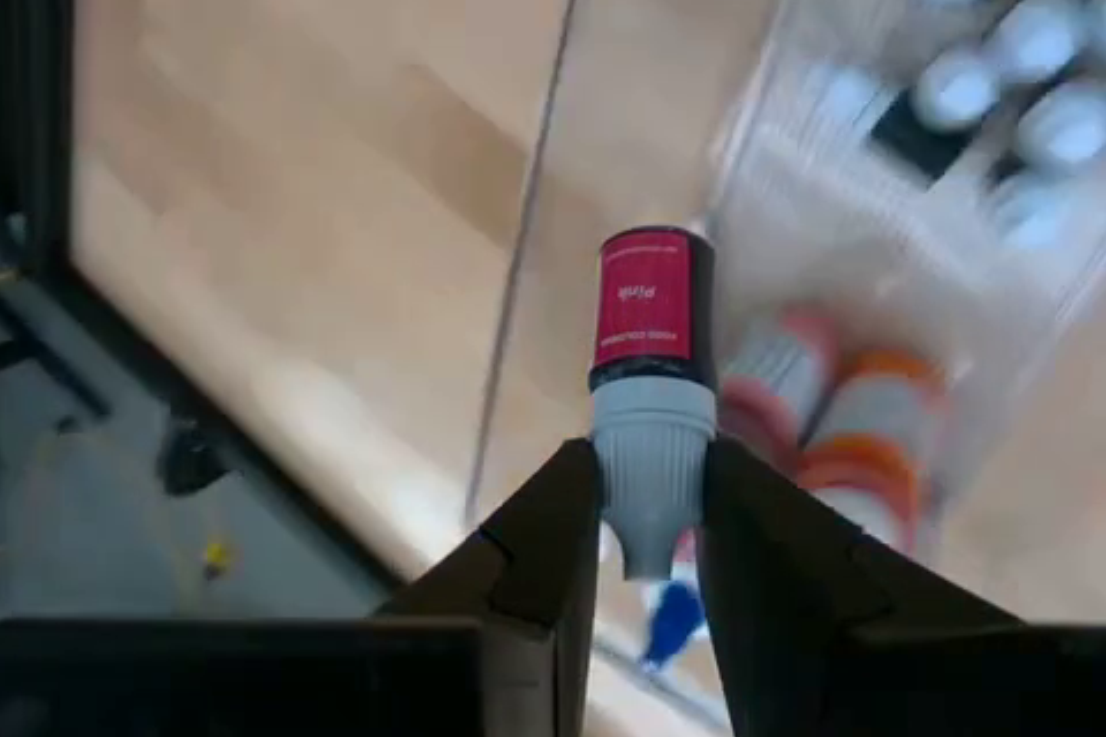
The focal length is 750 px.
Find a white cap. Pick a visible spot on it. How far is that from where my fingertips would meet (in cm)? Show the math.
Where the fingertips would meet: pixel (651, 469), depth ~ 11.0 cm
White cap: pixel (1033, 42), depth ~ 16.7 cm
Ahead = object depth - fingertip depth = 16.7 - 11.0 = 5.7 cm
Right of the fingertips ~ 9.2 cm
Down from the fingertips ~ -8.6 cm
Straight-line distance = sqrt(ahead**2 + right**2 + down**2) = sqrt(5.7**2 + 9.2**2 + (-8.6)**2) = 13.8 cm
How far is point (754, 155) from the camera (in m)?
0.255
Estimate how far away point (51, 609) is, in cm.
363.0
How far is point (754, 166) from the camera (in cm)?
25.6
